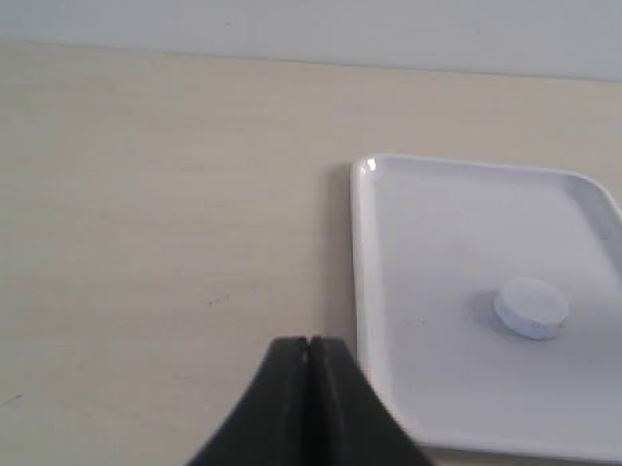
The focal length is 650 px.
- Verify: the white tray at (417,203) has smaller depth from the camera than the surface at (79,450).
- No.
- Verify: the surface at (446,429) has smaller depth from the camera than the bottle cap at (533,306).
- Yes.
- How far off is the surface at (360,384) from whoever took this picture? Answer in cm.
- Roughly 9.8cm.
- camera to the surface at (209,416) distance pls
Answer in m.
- Roughly 0.303m.
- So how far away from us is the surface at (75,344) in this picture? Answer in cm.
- Roughly 33.0cm.
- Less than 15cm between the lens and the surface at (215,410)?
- No.
